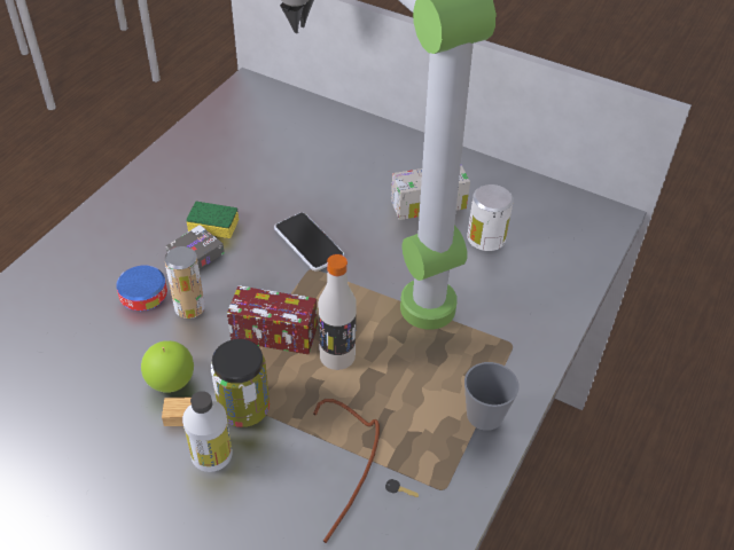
depth of the box near (273,319)
Use meters.
=> 1.5
Compute the depth of the can near (490,217) in camera coordinates. Use meters.
=> 1.6
Camera-to-surface at (435,79) range (meters)?
=> 1.2
Tell me the distance from the viewpoint to the cup near (489,391). Use meters.
=> 1.4
The surface at (177,308) — depth (meters)?
=> 1.5
How far does the surface at (346,508) lie from the point of view of this shot (meters)?
=> 1.3
